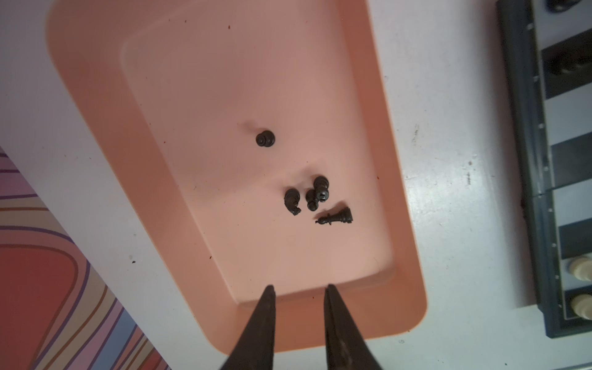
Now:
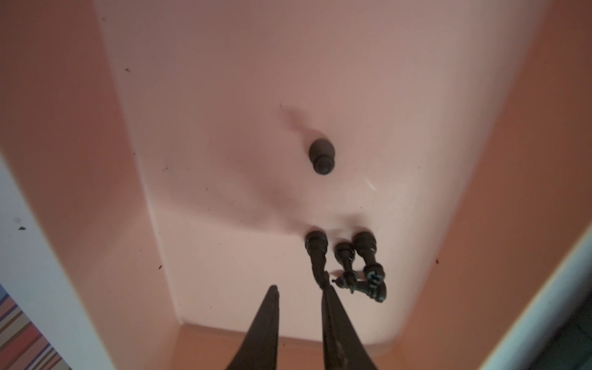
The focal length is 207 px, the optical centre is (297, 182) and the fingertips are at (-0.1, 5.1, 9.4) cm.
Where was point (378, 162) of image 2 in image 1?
[302, 129]
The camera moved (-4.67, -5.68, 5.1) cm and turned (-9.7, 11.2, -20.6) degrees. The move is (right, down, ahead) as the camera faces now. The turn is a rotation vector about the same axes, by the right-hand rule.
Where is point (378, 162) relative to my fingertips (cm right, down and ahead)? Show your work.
Same point in image 1: (302, 129)
Lens distortion: small
With the camera's turn undone = (302, 129) rotated by (9.7, -11.2, 20.6) degrees = (287, 88)
Parallax in x = 287 - 378 = -91 px
Pixels from centre = 287 - 297 = -10 px
Depth = (focal length * move right - pixels from centre * move ahead) / parallax = (207 * (-4.67) - (-10) * 5.1) / (-91) = (-966.69 - (-51)) / (-91) = -915.69 / (-91) = 10.1 cm
Right of the camera = (x - centre x) * depth / focal length = (378 - 297) * 10.1 / 207 = 4.0 cm
Down from the camera = (y - centre y) * depth / focal length = (162 - 182) * 10.1 / 207 = -1.0 cm
From the fingertips = (right, down, depth) - fingertips = (4.0, -1.0, 10.1) - (-0.1, 5.1, 9.4) = (4.1, -6.1, 0.7) cm
Is that point where the fingertips would close? no
